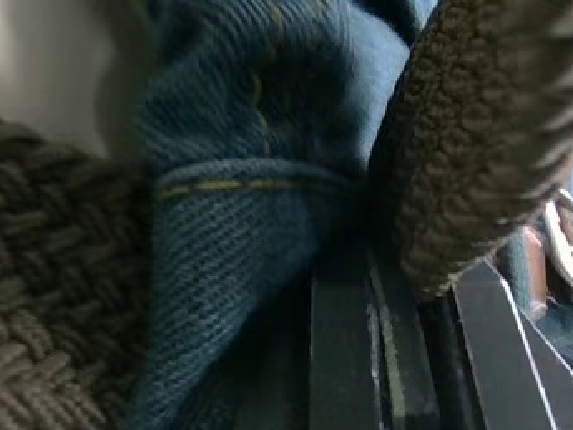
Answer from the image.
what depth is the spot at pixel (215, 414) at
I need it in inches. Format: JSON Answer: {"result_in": 2.7}
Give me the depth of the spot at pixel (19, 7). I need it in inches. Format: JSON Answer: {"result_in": 3.4}
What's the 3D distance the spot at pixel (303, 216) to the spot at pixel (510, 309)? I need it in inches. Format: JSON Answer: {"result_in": 1.0}
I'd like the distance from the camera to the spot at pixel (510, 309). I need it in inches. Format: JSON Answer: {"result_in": 2.7}
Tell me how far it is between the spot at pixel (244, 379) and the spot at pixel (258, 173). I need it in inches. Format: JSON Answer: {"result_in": 0.9}
